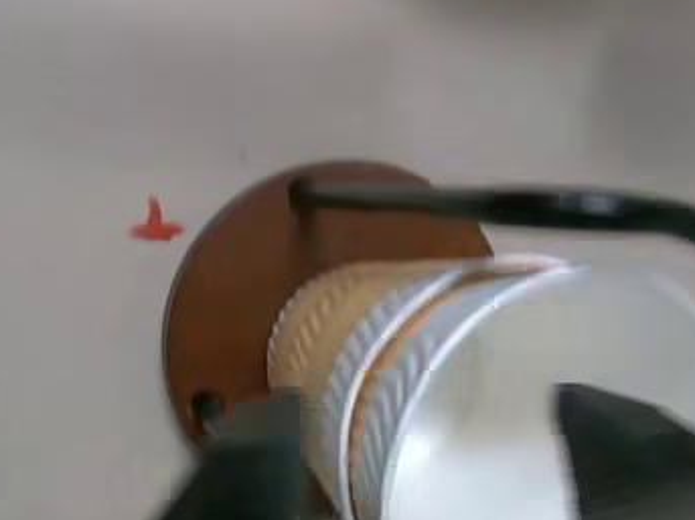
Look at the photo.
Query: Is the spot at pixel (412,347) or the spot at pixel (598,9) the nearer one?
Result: The spot at pixel (412,347) sits closer.
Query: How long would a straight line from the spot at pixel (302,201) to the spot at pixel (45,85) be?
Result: 7.1 centimetres or so.
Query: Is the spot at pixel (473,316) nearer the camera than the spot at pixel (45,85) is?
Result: Yes
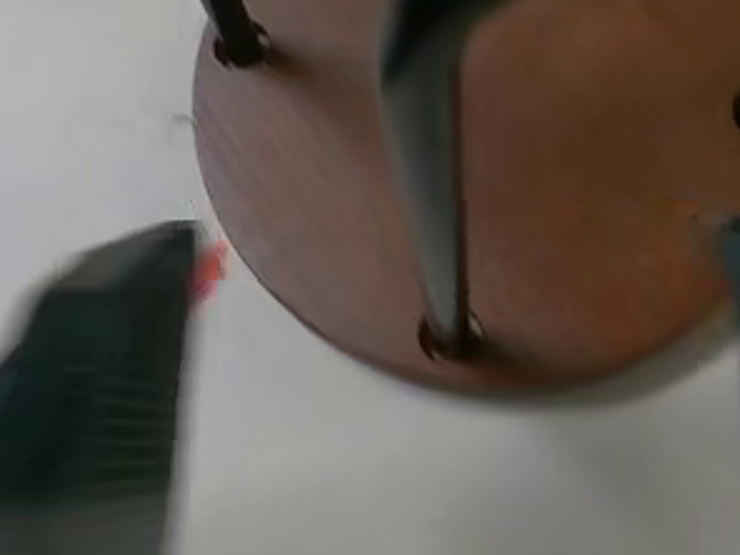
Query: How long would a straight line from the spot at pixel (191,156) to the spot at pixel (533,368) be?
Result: 7.1 centimetres or so.
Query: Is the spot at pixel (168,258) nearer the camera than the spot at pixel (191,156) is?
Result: Yes
